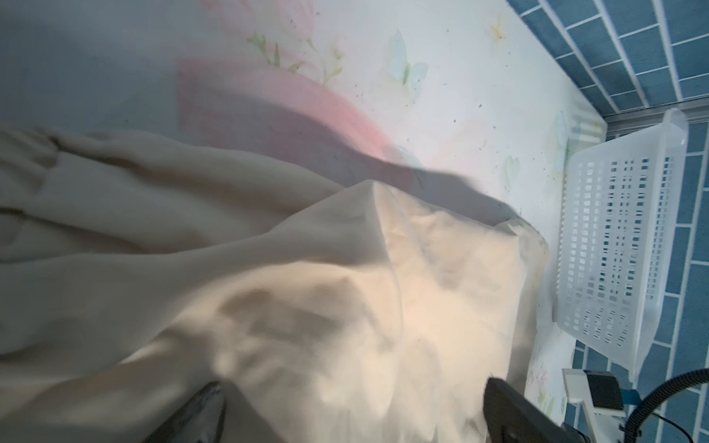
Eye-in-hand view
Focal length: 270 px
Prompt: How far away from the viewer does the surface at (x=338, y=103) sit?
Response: 7.0 in.

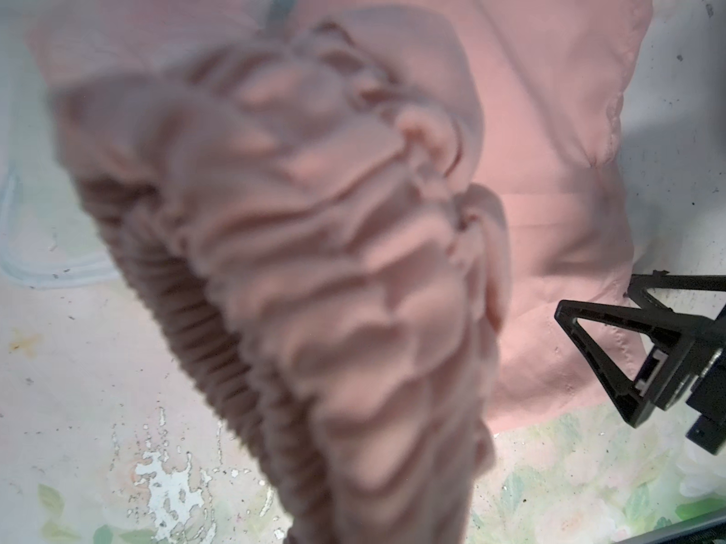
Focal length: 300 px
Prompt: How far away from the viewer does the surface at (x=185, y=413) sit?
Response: 10.0 in.

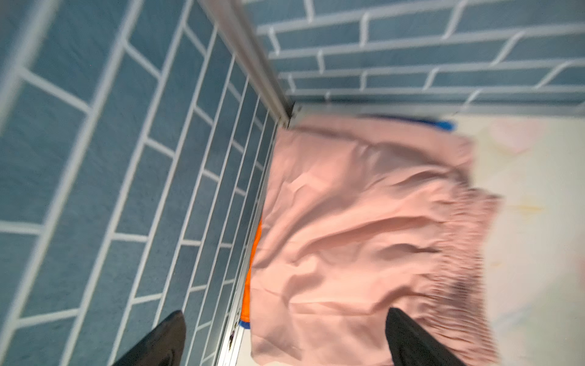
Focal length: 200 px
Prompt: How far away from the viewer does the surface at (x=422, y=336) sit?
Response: 2.8 in.

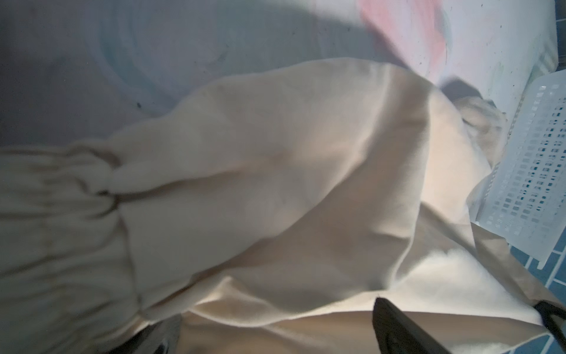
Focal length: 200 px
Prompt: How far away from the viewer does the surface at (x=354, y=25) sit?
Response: 4.8 in.

